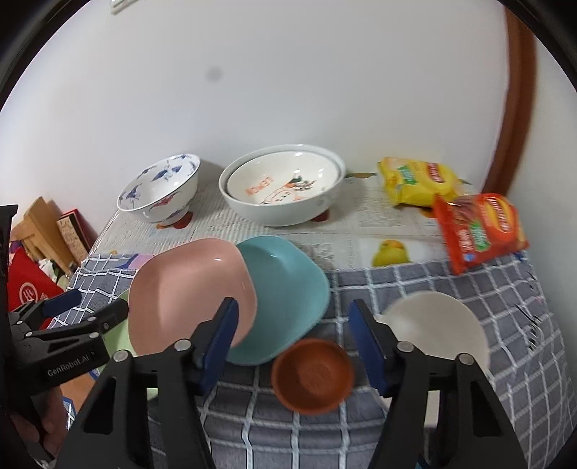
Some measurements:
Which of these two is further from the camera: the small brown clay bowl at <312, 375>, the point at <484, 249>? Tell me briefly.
The point at <484, 249> is further.

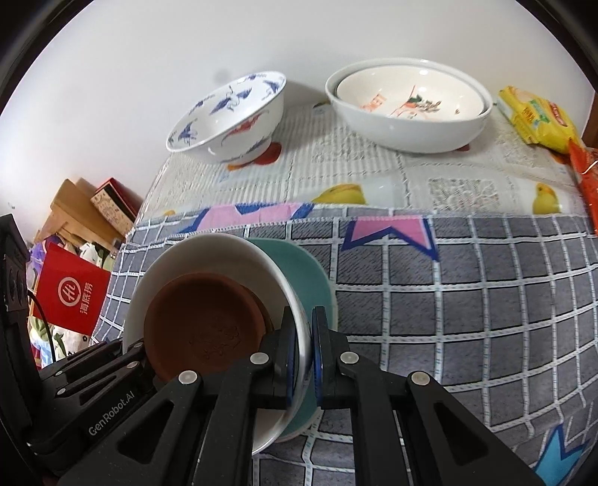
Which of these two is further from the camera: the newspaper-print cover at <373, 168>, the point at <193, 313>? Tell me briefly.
The newspaper-print cover at <373, 168> is further.

